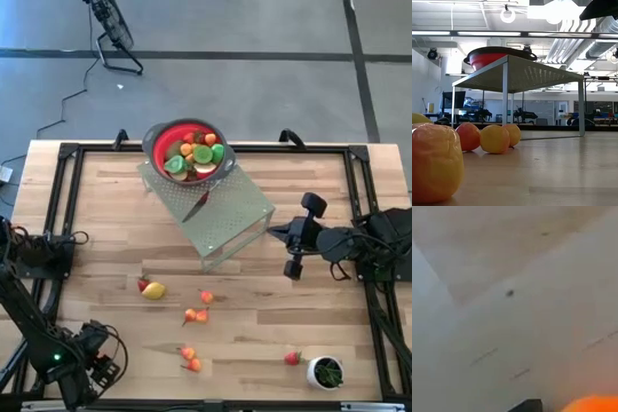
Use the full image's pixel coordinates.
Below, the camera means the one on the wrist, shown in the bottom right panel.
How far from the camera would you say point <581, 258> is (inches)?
It's 3.9 in away.
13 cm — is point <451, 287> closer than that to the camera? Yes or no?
yes
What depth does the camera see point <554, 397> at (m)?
0.106 m.
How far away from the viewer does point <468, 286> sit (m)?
0.103 m or so.
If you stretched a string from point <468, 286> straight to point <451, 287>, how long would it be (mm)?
Looks like 4 mm.
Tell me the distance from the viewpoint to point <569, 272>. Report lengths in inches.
3.9 in, roughly.
